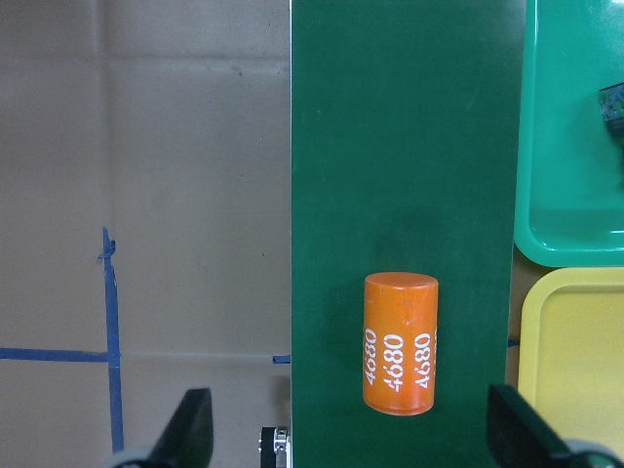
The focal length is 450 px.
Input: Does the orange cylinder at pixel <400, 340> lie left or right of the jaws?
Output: right
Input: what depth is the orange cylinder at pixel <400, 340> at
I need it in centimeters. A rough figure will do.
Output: 27 cm
